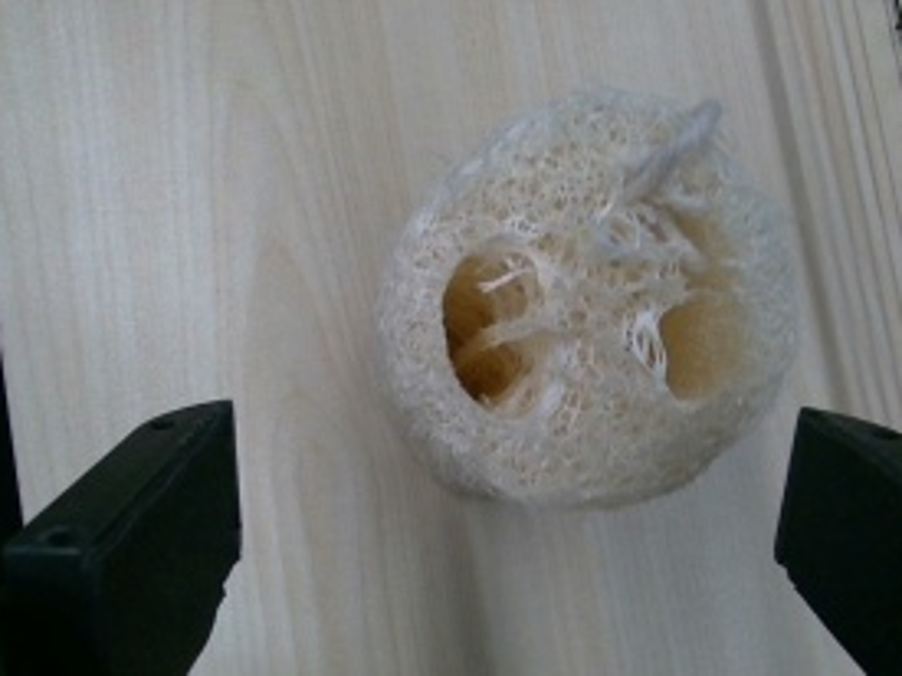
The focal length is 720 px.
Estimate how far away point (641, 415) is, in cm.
10.9
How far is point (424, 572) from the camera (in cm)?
17.6
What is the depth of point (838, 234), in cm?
18.8
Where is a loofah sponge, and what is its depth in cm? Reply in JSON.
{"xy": [588, 346], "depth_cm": 10.8}
